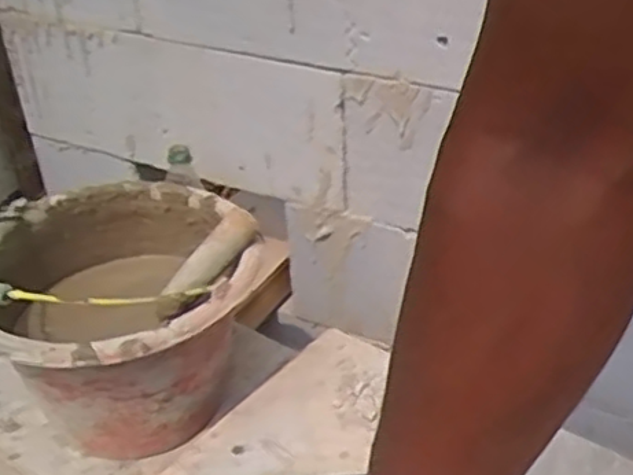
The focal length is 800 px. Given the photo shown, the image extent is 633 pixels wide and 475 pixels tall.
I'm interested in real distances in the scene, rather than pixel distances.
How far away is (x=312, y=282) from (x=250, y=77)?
1.078 feet

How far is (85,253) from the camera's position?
0.918 meters

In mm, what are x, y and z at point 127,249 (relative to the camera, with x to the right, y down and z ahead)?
(-220, 14, 939)

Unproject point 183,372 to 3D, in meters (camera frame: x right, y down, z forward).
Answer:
(-0.129, 0.131, 0.776)

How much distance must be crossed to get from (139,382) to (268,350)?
0.260 m

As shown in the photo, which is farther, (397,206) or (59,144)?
(59,144)

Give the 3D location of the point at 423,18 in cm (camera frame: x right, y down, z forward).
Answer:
(11.9, -24.3, 88.9)

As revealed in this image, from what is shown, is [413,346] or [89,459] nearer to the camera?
[413,346]

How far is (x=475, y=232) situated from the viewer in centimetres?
28.4

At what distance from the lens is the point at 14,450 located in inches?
34.29

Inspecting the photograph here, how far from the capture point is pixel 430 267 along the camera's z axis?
30.2 cm

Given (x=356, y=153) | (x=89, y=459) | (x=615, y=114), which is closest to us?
(x=615, y=114)

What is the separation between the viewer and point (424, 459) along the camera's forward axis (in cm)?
31.7

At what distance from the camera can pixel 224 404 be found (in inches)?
34.86

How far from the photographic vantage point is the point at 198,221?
0.926 metres

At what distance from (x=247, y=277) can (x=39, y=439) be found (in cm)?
31.9

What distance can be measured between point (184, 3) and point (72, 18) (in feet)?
0.707

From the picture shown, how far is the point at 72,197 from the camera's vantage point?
0.911 meters

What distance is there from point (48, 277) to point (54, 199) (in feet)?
0.287

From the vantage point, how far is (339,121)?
40.65 inches

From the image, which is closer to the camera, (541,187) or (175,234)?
(541,187)

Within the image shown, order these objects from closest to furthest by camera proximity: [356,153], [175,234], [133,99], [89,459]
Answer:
1. [89,459]
2. [175,234]
3. [356,153]
4. [133,99]

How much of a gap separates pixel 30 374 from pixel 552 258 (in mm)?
611
